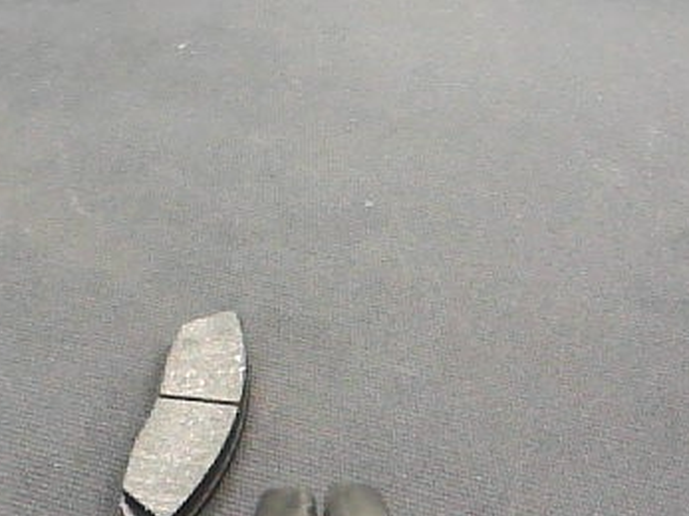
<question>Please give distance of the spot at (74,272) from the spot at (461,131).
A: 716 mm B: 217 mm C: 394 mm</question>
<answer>B</answer>
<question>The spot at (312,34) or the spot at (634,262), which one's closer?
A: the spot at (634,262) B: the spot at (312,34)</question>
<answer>A</answer>
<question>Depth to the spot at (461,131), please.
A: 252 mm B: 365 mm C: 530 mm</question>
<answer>C</answer>
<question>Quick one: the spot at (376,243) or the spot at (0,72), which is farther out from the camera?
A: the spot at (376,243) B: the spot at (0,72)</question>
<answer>B</answer>
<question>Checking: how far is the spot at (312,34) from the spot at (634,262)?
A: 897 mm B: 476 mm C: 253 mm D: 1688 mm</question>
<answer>C</answer>
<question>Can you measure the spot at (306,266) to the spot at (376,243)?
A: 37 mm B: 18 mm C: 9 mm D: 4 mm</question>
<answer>A</answer>
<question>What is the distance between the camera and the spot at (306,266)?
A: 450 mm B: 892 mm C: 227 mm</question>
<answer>A</answer>
